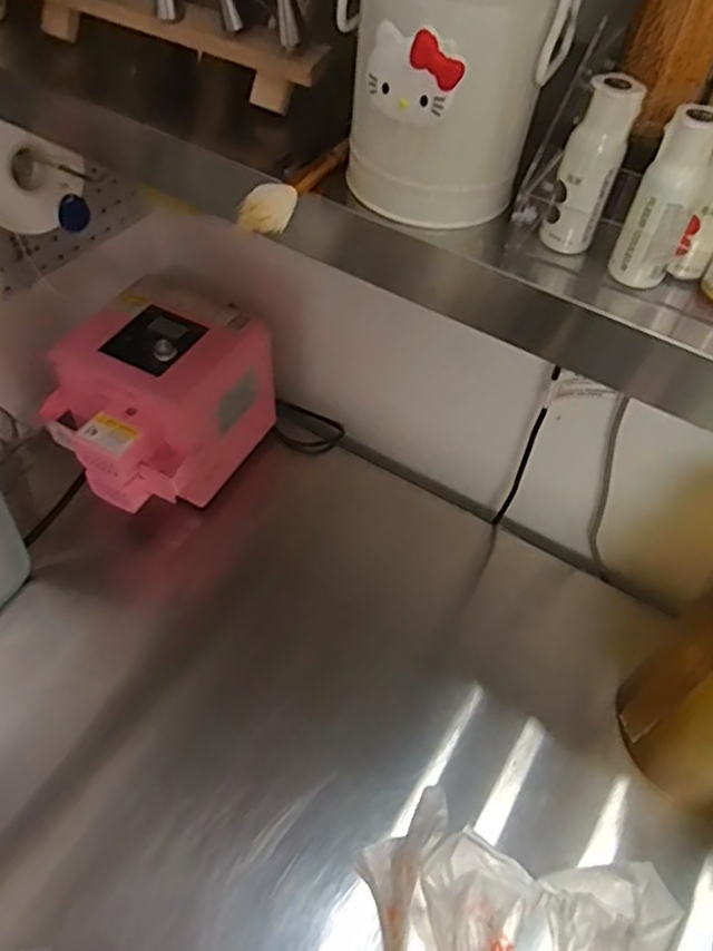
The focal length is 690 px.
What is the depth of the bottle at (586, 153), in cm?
30.7
